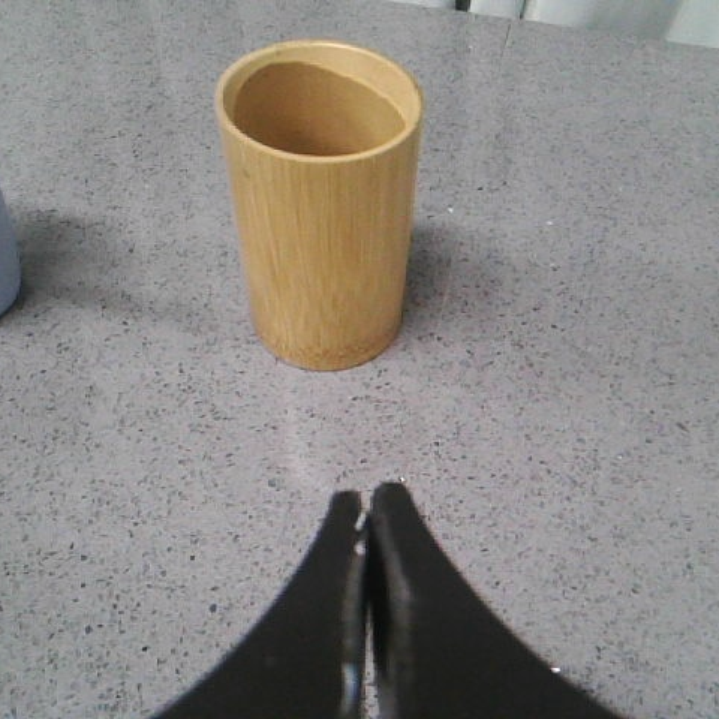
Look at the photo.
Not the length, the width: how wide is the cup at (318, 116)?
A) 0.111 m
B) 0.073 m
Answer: B)
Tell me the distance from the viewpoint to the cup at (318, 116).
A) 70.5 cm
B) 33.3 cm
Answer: B)
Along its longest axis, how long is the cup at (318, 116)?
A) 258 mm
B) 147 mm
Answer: B)
